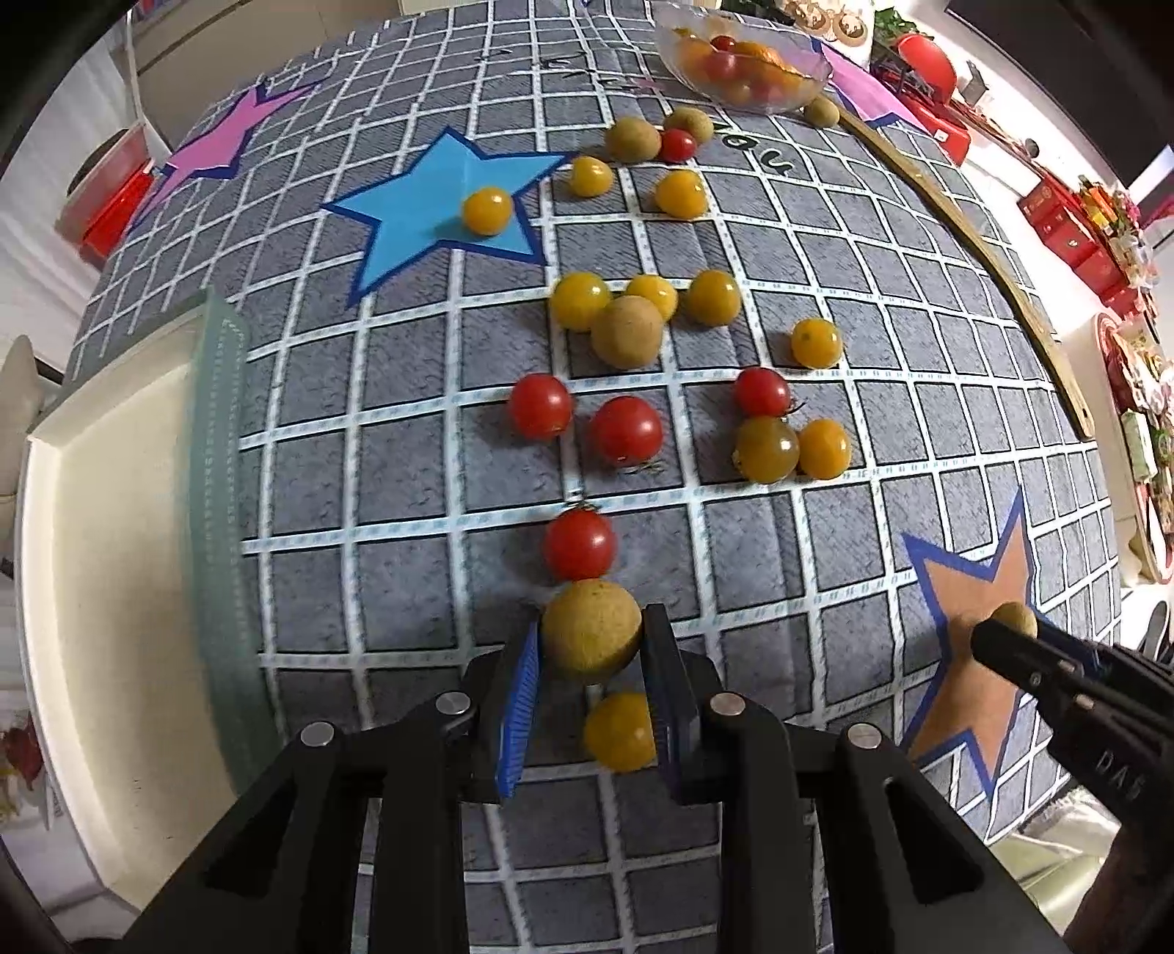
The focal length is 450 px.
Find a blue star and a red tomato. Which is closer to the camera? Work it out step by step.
Blue star: pixel (439, 213), depth ≈ 17.1 cm
Red tomato: pixel (579, 543), depth ≈ 12.9 cm
Compare the depths: 12.9 < 17.1
Closer: red tomato
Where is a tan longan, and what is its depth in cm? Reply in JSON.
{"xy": [591, 629], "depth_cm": 10.7}
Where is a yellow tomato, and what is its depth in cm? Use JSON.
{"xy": [621, 730], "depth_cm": 11.8}
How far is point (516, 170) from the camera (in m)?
0.179
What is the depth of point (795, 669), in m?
0.138
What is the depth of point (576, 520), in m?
0.131
